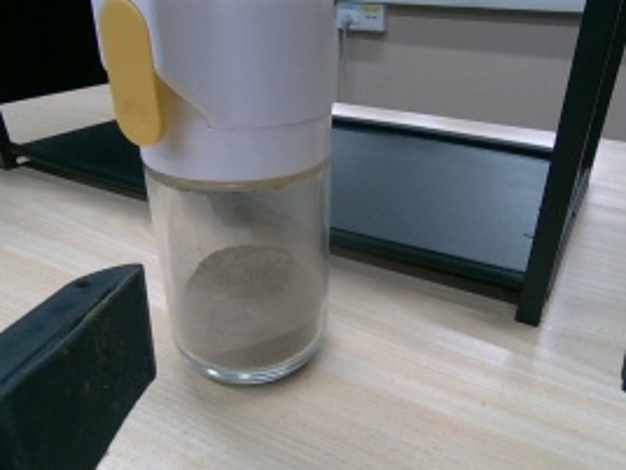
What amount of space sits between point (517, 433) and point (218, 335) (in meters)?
0.12

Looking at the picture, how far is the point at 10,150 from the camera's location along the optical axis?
0.41 meters

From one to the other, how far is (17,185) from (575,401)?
390mm

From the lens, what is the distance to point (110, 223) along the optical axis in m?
0.33

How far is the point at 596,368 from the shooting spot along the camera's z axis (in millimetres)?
210

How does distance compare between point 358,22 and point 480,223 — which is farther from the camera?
point 358,22

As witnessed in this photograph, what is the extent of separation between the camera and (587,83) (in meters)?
0.20

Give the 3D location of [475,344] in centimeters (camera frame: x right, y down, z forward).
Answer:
(7.3, 4.9, 22.4)

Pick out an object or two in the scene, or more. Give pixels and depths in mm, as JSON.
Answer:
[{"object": "shaker jar", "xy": [234, 178], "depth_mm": 163}]

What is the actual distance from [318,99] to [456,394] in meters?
0.12

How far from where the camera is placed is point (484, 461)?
0.554 ft

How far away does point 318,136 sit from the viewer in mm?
172

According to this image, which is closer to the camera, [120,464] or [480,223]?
[120,464]

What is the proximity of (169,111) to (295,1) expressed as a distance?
0.158 ft

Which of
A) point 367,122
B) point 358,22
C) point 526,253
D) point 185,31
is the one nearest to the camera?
point 185,31

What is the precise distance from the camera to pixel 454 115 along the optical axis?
154.5 cm

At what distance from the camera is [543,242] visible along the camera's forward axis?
0.23m

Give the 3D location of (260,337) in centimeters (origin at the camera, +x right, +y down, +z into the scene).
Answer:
(-1.9, 3.9, 19.1)
